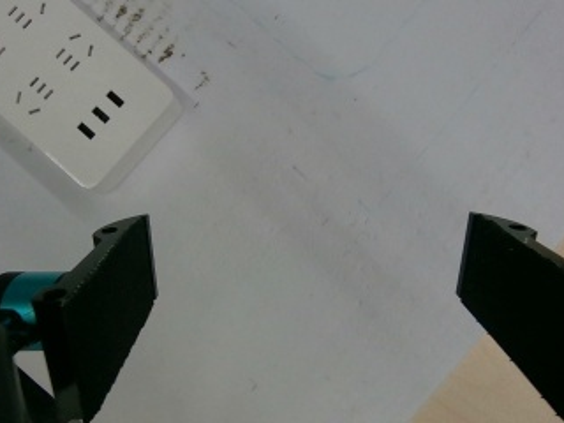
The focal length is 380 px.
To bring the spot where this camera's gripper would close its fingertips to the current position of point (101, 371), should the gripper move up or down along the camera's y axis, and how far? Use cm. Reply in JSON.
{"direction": "down", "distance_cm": 2.4}

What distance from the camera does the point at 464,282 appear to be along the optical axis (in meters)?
0.11

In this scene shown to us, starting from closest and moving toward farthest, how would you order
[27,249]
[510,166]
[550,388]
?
[550,388]
[27,249]
[510,166]

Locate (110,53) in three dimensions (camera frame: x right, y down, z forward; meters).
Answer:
(-0.112, -0.103, 0.244)

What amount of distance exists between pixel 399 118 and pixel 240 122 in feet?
0.38

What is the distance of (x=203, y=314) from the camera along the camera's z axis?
0.27 m

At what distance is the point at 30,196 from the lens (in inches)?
10.44

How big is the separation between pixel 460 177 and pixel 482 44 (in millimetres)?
101

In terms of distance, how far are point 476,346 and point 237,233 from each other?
7.60 inches

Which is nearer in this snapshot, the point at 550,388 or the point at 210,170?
the point at 550,388

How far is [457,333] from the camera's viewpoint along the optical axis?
0.28 meters

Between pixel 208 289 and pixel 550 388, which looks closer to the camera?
pixel 550 388

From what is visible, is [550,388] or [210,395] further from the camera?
[210,395]

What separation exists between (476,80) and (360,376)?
234mm

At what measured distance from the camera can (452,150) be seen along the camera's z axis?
0.29 m

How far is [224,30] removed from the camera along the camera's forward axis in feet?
0.91

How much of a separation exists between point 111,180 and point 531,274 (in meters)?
0.24

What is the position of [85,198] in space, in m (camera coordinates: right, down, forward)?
(-0.141, -0.010, 0.268)

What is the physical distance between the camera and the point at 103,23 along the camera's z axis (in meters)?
0.27

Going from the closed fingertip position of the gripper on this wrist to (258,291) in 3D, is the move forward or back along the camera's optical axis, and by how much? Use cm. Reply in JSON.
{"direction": "forward", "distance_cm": 16.1}

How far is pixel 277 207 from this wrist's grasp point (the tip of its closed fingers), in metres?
0.17

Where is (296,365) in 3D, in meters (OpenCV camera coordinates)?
(0.010, 0.110, 0.274)

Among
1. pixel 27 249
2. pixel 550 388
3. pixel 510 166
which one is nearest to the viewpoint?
pixel 550 388

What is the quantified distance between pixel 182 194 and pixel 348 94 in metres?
0.14

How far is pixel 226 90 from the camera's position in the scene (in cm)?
27.7

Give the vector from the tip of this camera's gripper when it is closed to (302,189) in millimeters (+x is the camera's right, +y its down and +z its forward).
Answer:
(10, -22, 166)

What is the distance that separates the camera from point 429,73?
0.29 m
